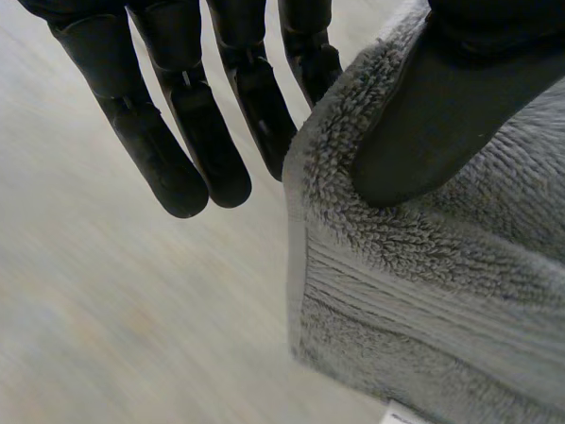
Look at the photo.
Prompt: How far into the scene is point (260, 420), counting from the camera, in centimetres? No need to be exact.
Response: 45 cm

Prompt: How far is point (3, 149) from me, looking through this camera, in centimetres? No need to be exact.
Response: 47 cm

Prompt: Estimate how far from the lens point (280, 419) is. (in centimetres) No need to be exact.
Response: 46 cm

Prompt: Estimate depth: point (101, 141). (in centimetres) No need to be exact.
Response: 49 cm

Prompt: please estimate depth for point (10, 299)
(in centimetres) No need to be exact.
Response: 44 cm

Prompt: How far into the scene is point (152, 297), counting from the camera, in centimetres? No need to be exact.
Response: 47 cm

